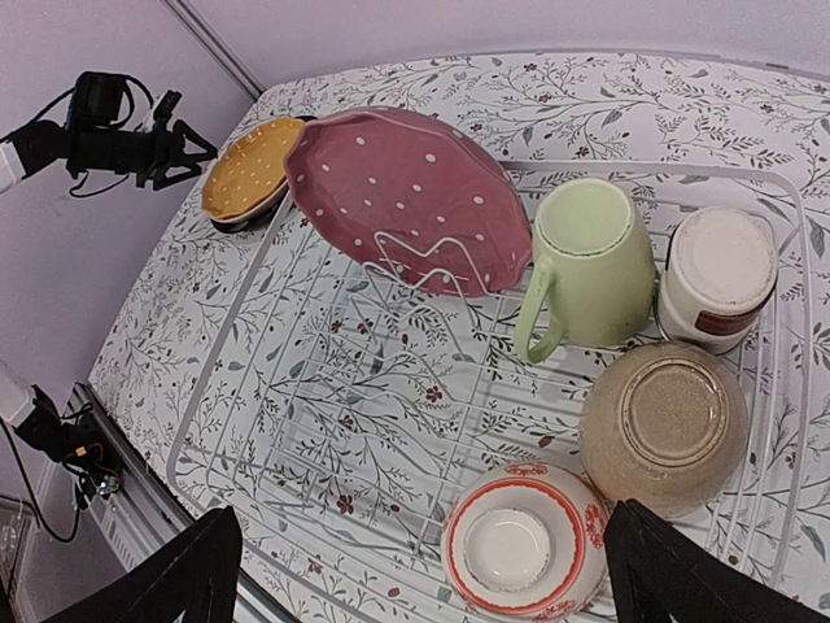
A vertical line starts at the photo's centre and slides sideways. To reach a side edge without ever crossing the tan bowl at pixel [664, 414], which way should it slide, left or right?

left

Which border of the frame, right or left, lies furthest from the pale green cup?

left

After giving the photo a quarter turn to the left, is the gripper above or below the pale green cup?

below

